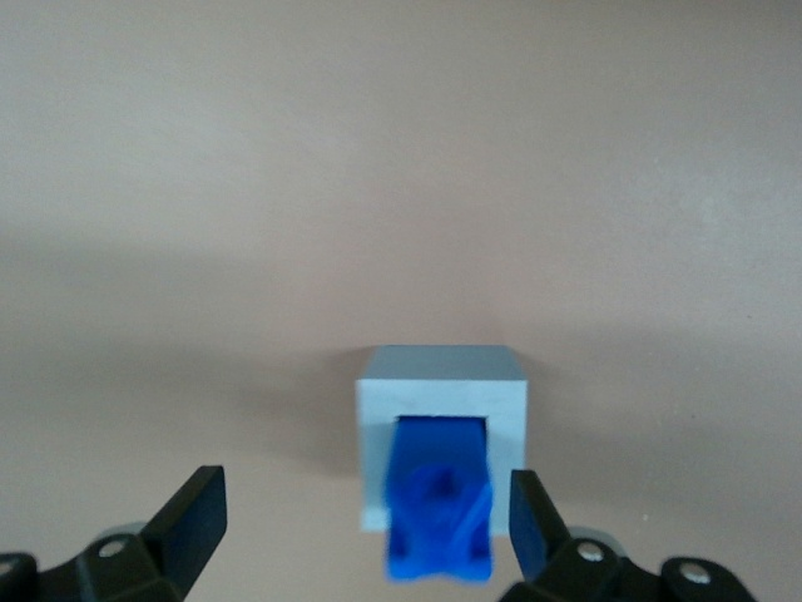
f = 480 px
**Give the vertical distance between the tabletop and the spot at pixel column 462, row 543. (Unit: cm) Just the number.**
14.2

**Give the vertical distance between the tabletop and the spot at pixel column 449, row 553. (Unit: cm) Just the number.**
14.4

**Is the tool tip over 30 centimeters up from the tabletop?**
nope

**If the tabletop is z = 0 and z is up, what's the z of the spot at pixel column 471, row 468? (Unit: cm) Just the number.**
12.5

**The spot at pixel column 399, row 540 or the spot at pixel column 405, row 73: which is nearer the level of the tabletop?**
spot at pixel column 405, row 73

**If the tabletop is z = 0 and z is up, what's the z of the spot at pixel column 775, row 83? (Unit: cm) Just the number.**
0.0

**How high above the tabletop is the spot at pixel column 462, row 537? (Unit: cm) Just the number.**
14.2

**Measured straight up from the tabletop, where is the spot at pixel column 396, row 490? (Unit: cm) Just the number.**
13.5

